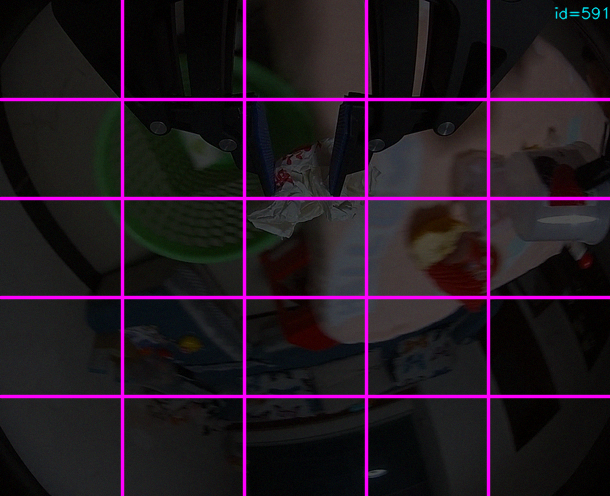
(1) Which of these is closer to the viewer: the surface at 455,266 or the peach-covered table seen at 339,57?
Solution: The peach-covered table seen at 339,57.
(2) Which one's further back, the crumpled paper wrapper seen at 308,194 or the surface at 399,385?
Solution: The surface at 399,385.
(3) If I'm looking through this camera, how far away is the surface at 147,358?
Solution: 42.0 inches.
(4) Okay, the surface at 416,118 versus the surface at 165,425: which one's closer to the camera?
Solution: The surface at 416,118.
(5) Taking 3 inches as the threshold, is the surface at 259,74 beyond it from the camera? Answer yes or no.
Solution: Yes.
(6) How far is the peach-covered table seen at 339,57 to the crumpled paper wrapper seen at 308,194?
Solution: 5.3 inches.
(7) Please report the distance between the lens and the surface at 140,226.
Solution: 10.5 inches.
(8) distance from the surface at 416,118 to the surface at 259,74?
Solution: 6.5 inches.
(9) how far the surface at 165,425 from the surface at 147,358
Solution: 26.8 inches.
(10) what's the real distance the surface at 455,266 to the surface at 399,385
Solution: 72.3 inches.
